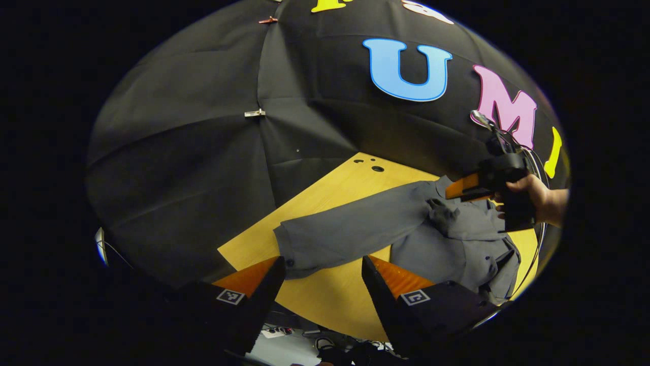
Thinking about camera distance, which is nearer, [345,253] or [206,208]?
[345,253]

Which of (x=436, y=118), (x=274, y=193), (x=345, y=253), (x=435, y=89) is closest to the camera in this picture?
(x=345, y=253)

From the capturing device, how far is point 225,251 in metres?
0.263

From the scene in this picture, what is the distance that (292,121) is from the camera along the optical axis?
683 mm

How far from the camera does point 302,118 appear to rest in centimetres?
69.4

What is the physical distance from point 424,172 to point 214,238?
1073 mm

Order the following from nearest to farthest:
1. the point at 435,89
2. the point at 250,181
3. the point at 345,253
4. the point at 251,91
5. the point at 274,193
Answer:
the point at 345,253 < the point at 435,89 < the point at 251,91 < the point at 250,181 < the point at 274,193

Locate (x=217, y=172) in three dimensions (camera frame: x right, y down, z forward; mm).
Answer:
(-450, -68, 578)

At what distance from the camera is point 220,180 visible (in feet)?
1.964

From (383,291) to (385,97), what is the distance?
0.655m

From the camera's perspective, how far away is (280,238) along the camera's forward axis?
0.961 feet

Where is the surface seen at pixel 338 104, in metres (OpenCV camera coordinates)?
(0.064, -0.412, 0.638)

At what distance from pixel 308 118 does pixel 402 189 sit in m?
0.546

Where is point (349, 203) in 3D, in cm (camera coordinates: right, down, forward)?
(6.6, 4.9, 43.0)

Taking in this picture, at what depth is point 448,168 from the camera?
1.802 feet

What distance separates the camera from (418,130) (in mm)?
528

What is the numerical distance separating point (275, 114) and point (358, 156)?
1.471 feet

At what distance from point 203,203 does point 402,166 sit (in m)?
0.912

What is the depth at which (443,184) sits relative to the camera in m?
0.543

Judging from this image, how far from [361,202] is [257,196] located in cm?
53.0

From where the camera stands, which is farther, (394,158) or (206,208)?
(394,158)

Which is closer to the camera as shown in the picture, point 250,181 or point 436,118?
point 436,118

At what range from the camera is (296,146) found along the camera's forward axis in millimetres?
767
